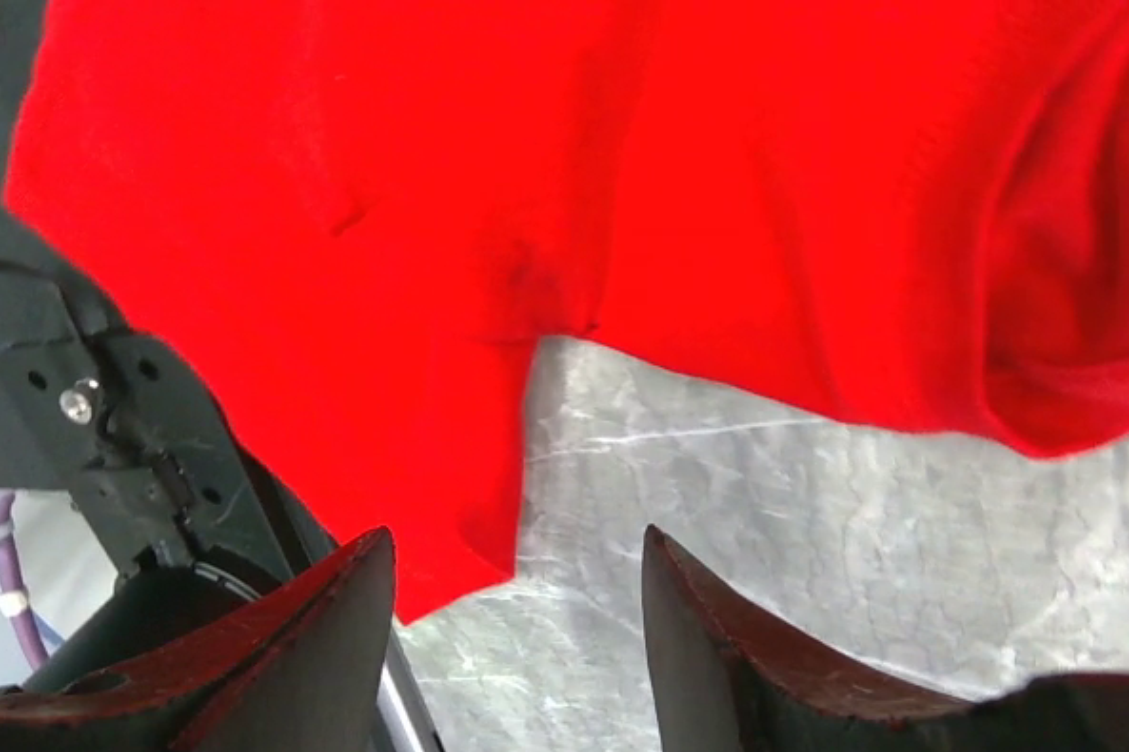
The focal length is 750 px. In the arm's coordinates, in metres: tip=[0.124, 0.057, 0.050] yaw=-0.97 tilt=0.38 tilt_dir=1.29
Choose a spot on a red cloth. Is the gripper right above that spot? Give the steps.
Red cloth: pixel (853, 210)
Where the gripper would land: (563, 436)
Gap right in the image ≈ 0.055 m
Gap up in the image ≈ 0.059 m
Image right, in the arm's axes = (cos(yaw), sin(yaw)) = (cos(-0.97), sin(-0.97)) = (0.565, -0.825)
Image up, in the arm's axes = (-sin(yaw), cos(yaw)) = (0.825, 0.565)
Move = gap right × image right + gap up × image up = 0.055 × (0.565, -0.825) + 0.059 × (0.825, 0.565) = (0.080, -0.012) m
Goal = tip + move = (0.124, 0.057) + (0.080, -0.012) = (0.204, 0.045) m
Length of the move = √(0.080² + (-0.012)²) = 0.081 m
Lined up (within 0.02 m)? 0.081 ≥ 0.02, so no
